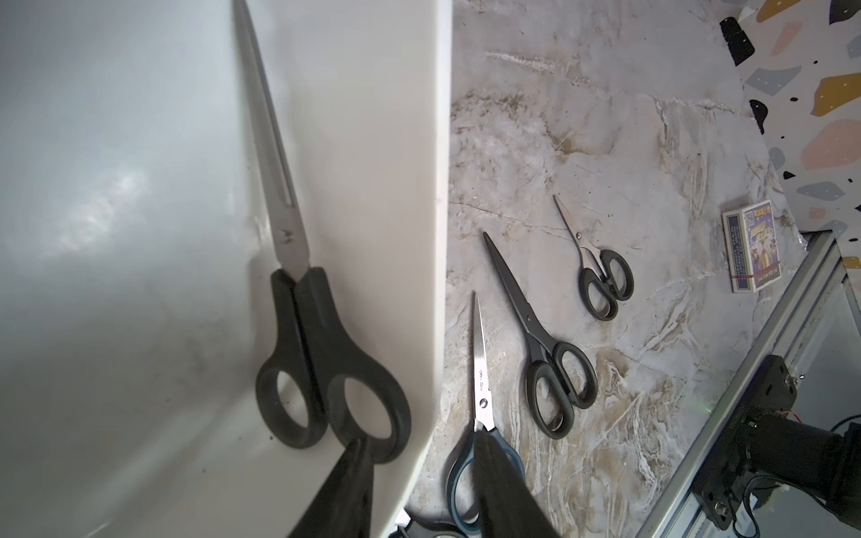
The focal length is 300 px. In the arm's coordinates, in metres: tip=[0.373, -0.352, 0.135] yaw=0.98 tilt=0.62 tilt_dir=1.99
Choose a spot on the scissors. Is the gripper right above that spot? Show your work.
Scissors: at (315, 353)
Where the gripper would land: (365, 363)
Error right in the picture ≈ -0.033 m
Error up in the picture ≈ 0.026 m
Picture right, in the arm's axes = (cos(yaw), sin(yaw)) = (cos(0.98), sin(0.98)) = (0.557, 0.830)
Picture up, in the arm's axes = (-sin(yaw), cos(yaw)) = (-0.830, 0.557)
Move = error right × picture right + error up × picture up = -0.033 × (0.557, 0.830) + 0.026 × (-0.830, 0.557) = (-0.040, -0.013) m
Goal = tip + move = (0.373, -0.352) + (-0.040, -0.013) = (0.333, -0.365) m
Length of the move = √((-0.040)² + (-0.013)²) = 0.042 m
Lined up (within 0.02 m)? 0.042 ≥ 0.02, so no
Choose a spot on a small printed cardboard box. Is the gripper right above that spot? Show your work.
Small printed cardboard box: at (749, 223)
Where the gripper would land: (365, 363)
Error right in the picture ≈ 0.410 m
Error up in the picture ≈ 0.115 m
Picture right, in the arm's axes = (cos(yaw), sin(yaw)) = (cos(0.98), sin(0.98)) = (0.557, 0.830)
Picture up, in the arm's axes = (-sin(yaw), cos(yaw)) = (-0.830, 0.557)
Move = error right × picture right + error up × picture up = 0.410 × (0.557, 0.830) + 0.115 × (-0.830, 0.557) = (0.133, 0.404) m
Goal = tip + move = (0.373, -0.352) + (0.133, 0.404) = (0.506, 0.052) m
Length of the move = √(0.133² + 0.404²) = 0.425 m
Lined up (within 0.02 m)? 0.425 ≥ 0.02, so no
